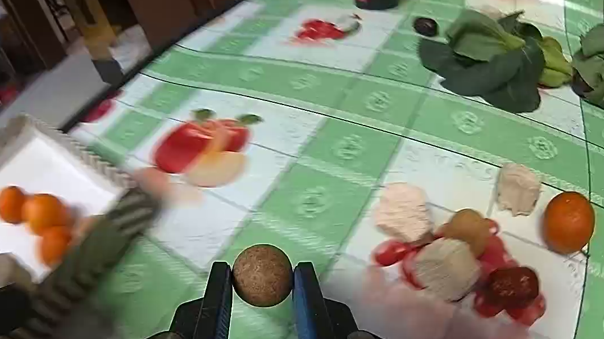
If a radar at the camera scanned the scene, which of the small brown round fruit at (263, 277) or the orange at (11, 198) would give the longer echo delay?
The orange
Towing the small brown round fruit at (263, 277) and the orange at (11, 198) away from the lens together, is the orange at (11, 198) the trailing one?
No
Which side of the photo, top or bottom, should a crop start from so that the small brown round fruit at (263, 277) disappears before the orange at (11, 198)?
Bottom
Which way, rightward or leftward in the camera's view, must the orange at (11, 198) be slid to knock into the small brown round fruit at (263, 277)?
Rightward
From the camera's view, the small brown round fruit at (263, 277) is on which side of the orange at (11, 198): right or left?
Right
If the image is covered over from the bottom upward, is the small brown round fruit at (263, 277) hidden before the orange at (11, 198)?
Yes
